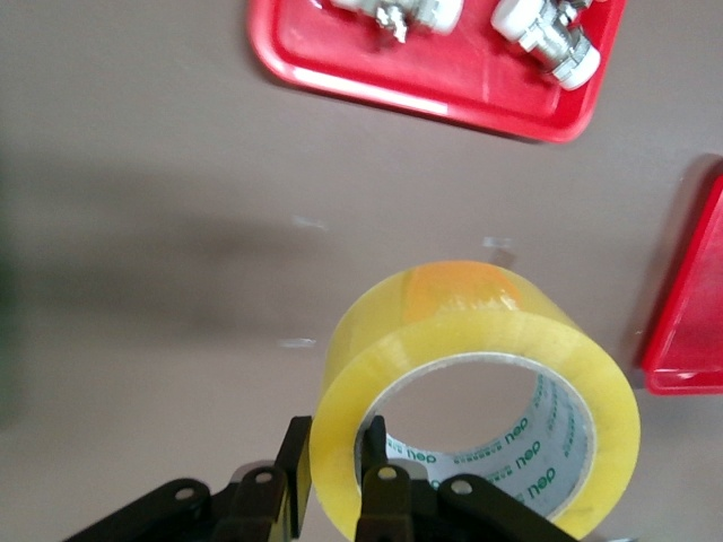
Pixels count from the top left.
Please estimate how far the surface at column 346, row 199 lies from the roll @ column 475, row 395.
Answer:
~30.6 cm
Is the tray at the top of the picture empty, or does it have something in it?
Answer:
It has metal fittings in it
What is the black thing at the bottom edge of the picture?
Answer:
Your gripper's fingers
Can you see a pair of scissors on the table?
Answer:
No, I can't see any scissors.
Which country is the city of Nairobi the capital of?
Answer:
Nairobi is the capital of Kenya.
